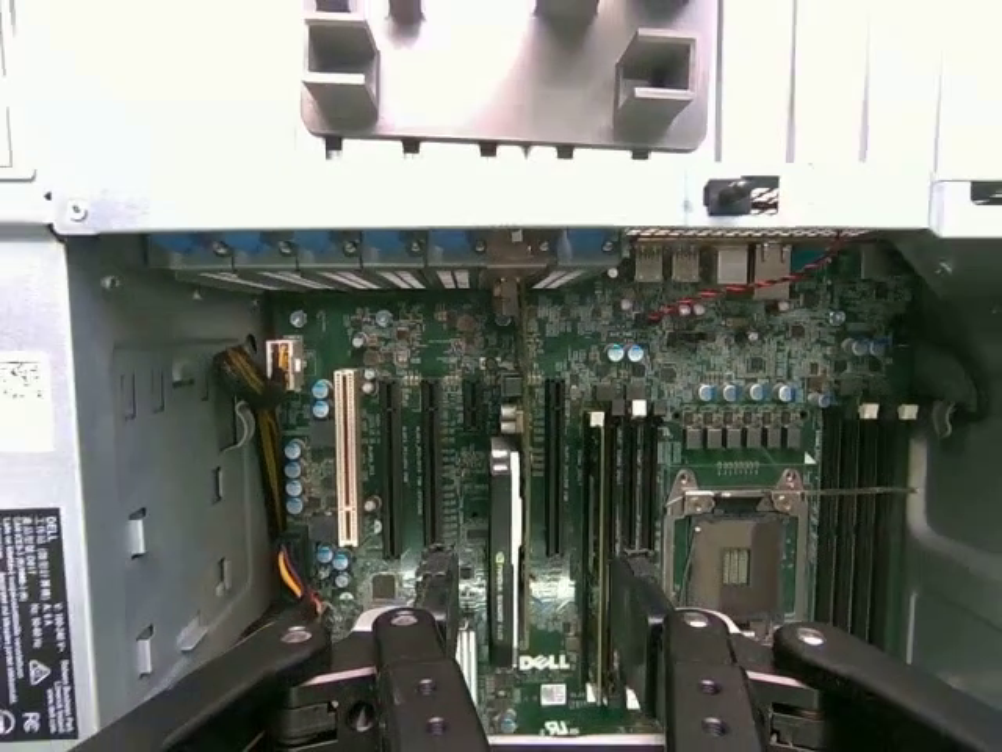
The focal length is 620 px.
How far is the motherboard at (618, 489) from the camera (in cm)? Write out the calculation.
Real size ≈ 27.7 cm
Edges: (289, 526), (824, 467)
Size in the image = √((824 - 289)² + (526 - 467)²) = 538 px
Depth = focal length × real size / size in the image = 620 × 27.7 / 538 = 31.9 cm
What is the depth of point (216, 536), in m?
0.249
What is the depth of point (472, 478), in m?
0.313
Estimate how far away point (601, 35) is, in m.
0.314
